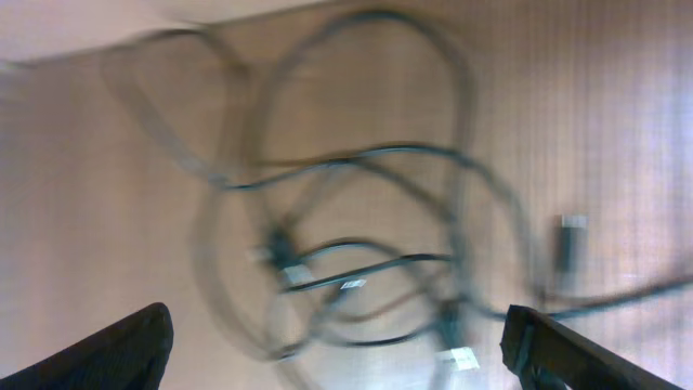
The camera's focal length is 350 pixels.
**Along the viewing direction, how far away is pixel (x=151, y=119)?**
313 millimetres

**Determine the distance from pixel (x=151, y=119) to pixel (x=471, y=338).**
311 millimetres

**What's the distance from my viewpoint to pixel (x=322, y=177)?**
249 millimetres

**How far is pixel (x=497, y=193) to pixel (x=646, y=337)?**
104 millimetres

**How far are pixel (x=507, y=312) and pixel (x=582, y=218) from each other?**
67 millimetres

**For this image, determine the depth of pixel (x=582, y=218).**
190 millimetres

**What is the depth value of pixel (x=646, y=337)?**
181 millimetres

